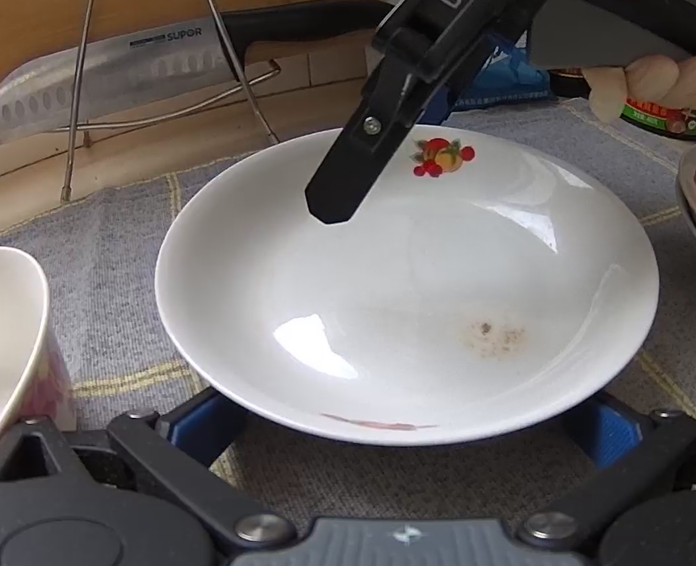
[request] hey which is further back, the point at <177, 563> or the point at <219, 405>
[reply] The point at <219, 405>
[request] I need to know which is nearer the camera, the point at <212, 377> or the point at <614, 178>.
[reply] The point at <212, 377>
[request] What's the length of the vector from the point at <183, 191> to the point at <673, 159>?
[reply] 12.6 inches
